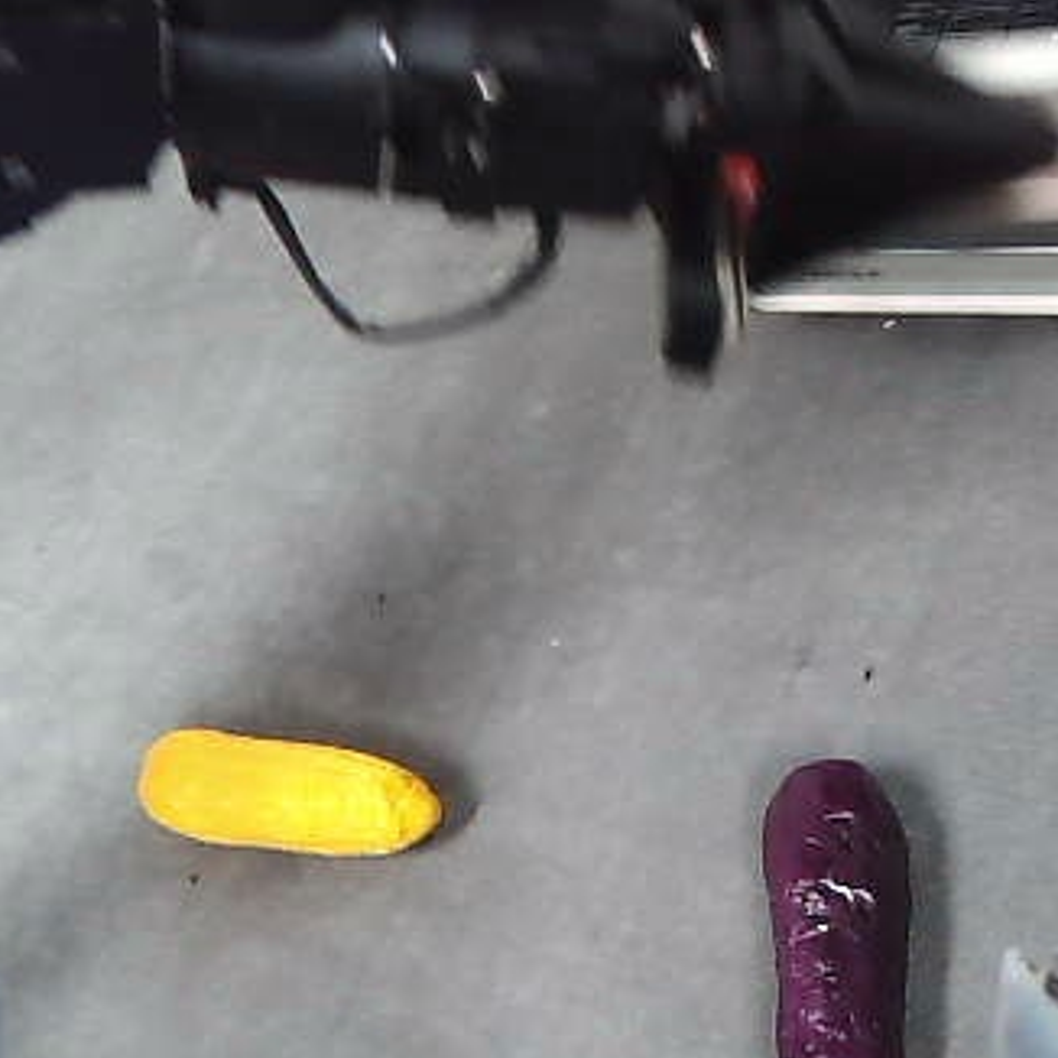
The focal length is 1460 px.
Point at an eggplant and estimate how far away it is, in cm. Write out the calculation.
Location: (832, 829)
Edges: (776, 1053), (899, 1047)
Size in pixels = √((899 - 776)² + (1053 - 1047)²) = 123 px
Actual size ≈ 3.5 cm
Depth = focal length × actual size / size in pixels = 1460 × 3.5 / 123 = 41.5 cm
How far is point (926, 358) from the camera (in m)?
0.550
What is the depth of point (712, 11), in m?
0.299
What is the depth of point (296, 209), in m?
0.768
